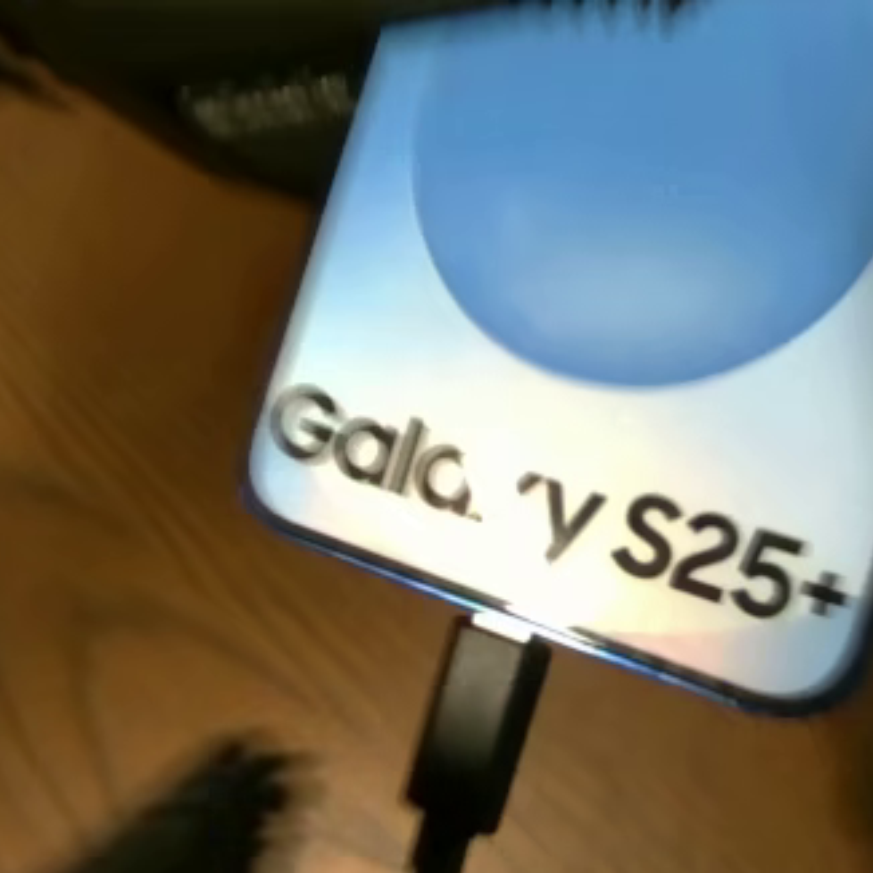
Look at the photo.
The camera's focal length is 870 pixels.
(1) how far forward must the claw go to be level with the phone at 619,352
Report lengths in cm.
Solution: 1.4 centimetres
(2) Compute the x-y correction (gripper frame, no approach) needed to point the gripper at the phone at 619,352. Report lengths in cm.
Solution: 0.8 centimetres to the right; 4.6 centimetres up
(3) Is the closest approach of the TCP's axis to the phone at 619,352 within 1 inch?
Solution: Nope
